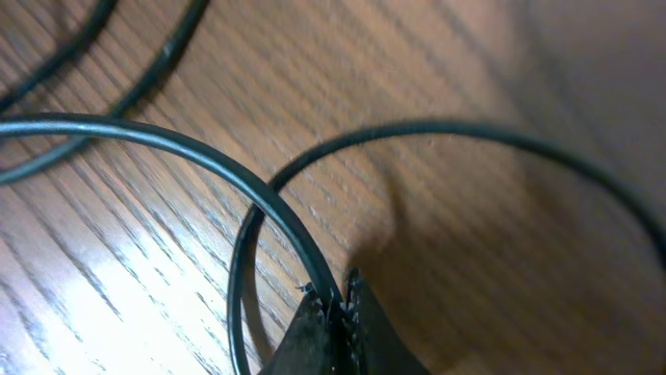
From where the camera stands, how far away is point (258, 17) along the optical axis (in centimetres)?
12.0

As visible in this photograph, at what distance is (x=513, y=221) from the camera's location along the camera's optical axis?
0.11 m

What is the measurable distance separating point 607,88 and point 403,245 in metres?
0.09

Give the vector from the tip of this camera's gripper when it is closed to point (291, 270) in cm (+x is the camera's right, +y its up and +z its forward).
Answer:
(-1.3, 0.7, 1.9)

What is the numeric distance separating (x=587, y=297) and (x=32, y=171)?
195mm

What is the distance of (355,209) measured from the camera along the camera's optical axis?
0.11m

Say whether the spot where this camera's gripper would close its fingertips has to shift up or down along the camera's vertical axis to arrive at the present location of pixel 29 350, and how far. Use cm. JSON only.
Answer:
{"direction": "down", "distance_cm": 2.1}

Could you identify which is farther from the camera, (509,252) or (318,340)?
(509,252)

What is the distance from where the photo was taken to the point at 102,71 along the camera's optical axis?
121 mm

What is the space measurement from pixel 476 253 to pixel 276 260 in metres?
0.07

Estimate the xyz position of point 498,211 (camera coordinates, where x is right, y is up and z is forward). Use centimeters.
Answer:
(5.7, -0.9, 11.3)

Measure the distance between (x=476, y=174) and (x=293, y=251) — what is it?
0.219ft

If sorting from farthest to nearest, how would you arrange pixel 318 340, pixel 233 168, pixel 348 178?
pixel 348 178
pixel 233 168
pixel 318 340

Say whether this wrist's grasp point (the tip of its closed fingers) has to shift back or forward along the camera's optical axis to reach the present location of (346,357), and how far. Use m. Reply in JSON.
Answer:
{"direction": "back", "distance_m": 0.035}

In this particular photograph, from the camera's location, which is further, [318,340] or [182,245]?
[182,245]

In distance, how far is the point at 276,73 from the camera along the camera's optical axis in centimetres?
11.8

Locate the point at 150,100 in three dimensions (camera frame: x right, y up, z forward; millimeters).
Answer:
(-64, 30, 119)

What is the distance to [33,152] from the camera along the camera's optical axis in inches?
4.70

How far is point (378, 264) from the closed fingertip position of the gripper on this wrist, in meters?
0.03

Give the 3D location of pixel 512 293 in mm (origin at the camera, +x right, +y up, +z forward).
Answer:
(60, -35, 111)

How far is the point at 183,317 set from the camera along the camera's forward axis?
0.372ft

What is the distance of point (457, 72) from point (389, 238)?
62mm

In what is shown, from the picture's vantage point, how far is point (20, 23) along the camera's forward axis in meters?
0.12

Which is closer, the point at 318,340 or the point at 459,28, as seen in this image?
the point at 318,340

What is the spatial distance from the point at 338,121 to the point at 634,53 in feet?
0.34

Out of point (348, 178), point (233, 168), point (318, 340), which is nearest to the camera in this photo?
point (318, 340)

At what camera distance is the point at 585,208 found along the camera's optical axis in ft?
0.37
